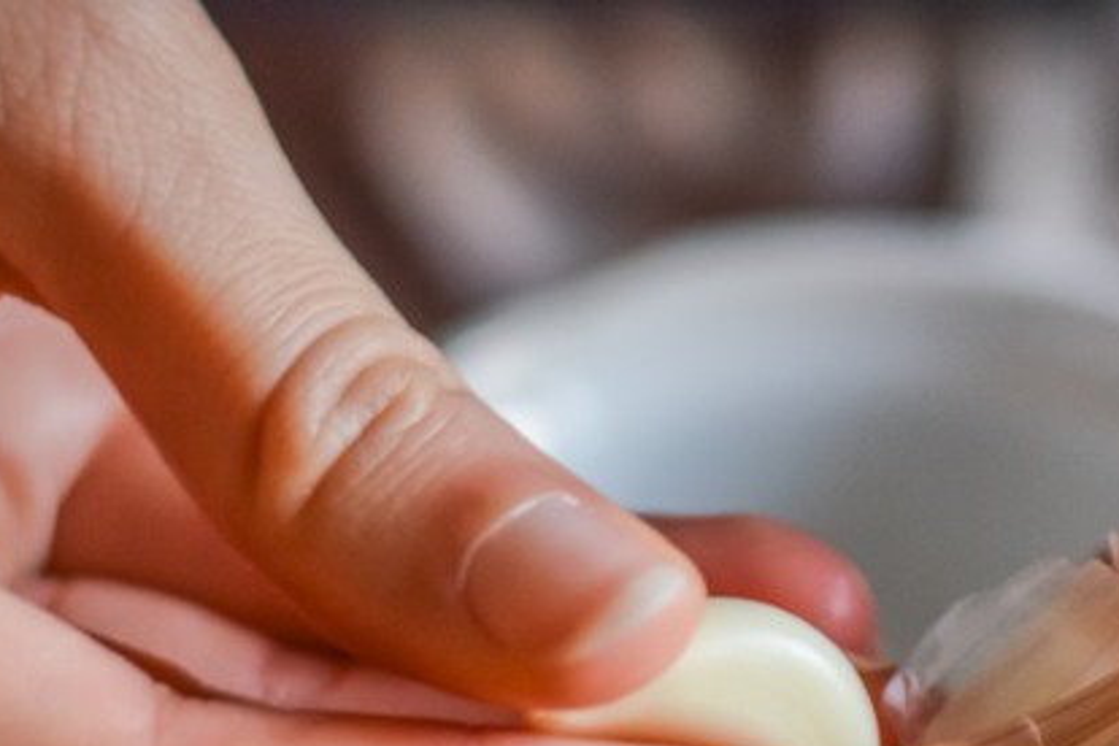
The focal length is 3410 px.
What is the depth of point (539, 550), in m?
0.24
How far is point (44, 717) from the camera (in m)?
0.24
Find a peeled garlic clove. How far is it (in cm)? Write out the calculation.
Location: (755, 704)
Edges: (533, 714), (877, 728)
Span in pixels = √((877 - 533)² + (728 - 714)²) = 344 px
Physical span ≈ 2.6 cm
Distance = focal length · physical span / span in pixels = 3410 · 2.6 / 344 = 25.8 cm
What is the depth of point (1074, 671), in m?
0.27
